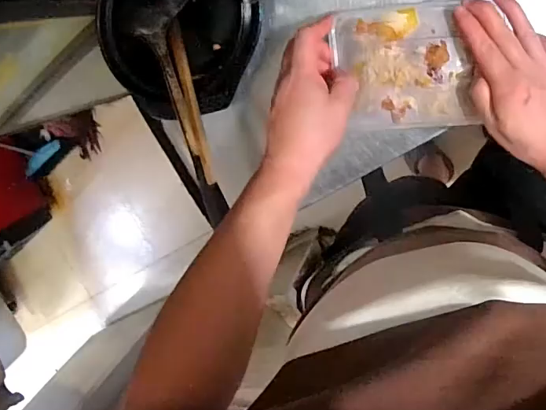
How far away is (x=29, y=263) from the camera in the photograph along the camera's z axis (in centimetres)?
183.2

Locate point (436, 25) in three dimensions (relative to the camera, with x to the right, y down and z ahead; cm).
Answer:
(13.9, -15.7, 38.3)

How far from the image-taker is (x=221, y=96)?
493 mm

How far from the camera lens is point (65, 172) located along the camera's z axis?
1.60 metres

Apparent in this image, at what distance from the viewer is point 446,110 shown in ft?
1.33

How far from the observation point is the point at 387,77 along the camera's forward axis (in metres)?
0.41

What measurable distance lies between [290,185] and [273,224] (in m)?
0.03

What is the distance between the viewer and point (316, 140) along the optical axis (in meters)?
0.38

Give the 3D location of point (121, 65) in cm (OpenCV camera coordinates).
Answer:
(-16.0, -13.6, 46.5)

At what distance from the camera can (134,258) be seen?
1668 mm

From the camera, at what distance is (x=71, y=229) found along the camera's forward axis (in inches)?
67.35

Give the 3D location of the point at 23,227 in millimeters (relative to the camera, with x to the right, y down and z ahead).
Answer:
(-906, 102, 1573)

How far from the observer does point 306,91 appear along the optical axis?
0.38m
